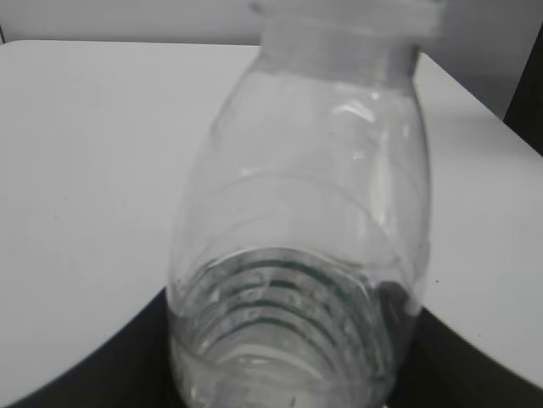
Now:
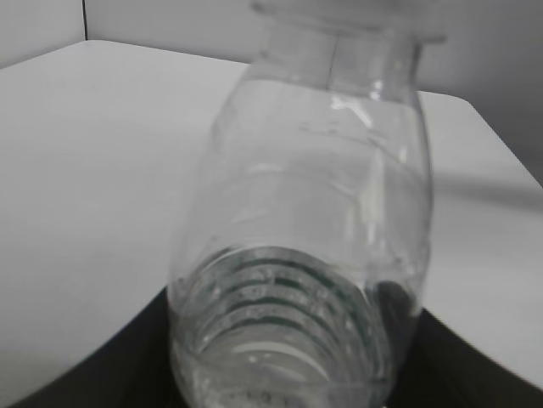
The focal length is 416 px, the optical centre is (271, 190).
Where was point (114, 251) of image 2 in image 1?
hidden
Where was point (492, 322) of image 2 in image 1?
[538, 296]
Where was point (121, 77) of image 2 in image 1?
[71, 85]
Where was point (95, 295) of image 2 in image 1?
hidden
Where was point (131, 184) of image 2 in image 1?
[140, 221]
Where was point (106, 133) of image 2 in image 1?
[85, 162]
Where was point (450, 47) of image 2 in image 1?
out of view
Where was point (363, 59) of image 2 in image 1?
[321, 23]
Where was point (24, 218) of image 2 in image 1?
[43, 291]
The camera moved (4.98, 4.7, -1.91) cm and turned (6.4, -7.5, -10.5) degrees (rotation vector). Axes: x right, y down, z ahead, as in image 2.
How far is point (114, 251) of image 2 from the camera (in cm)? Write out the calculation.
In image 1: hidden, so can't triangulate
Depth ≈ 26.0 cm
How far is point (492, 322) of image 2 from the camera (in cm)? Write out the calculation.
In image 1: (538, 296)
Lens distortion: small
Without the rotation = (538, 296) rotated by (-6.4, 7.5, 10.5) degrees = (604, 421)
Parallax in x = 604 - 492 = 112 px
Pixels from centre = 604 - 271 = 333 px
Depth = (focal length * move right - pixels from centre * move ahead) / parallax = (416 * 4.98 - 333 * (-1.91)) / 112 = (2071.68 - (-636.03)) / 112 = 2707.71 / 112 = 24.2 cm
